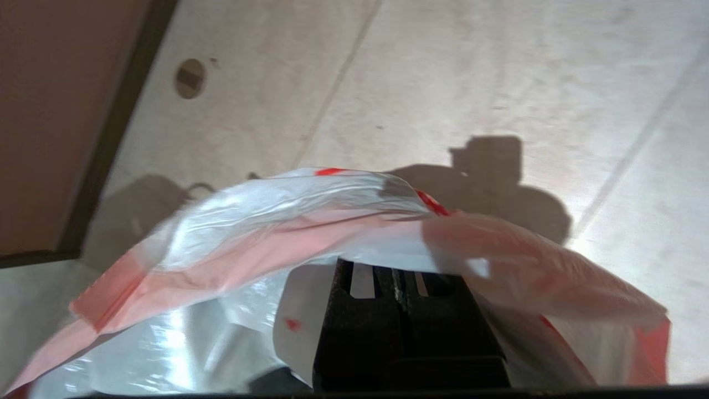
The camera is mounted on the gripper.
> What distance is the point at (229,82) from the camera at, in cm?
49.6cm
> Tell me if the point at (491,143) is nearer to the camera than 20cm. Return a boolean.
false
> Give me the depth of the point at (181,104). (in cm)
52.8cm
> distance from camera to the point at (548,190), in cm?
34.3cm
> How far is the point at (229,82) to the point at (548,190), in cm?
42.3cm
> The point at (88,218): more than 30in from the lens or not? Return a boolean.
false
